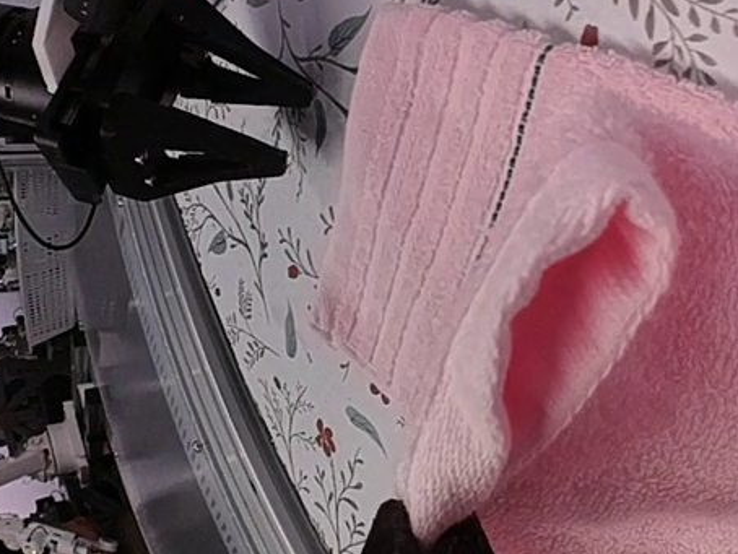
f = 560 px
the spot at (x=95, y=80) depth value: 200 millimeters.
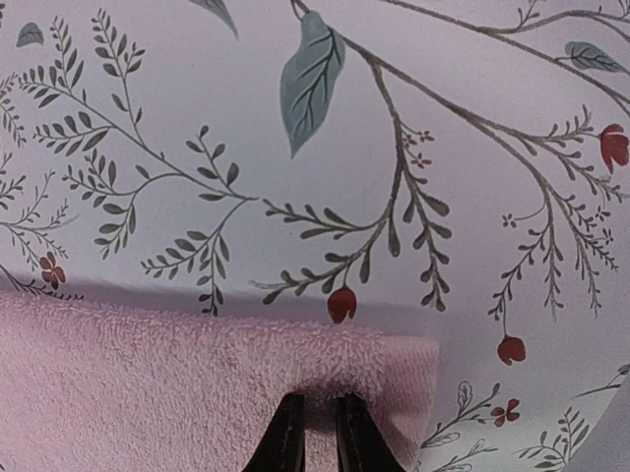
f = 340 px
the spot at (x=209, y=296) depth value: 94 millimeters.
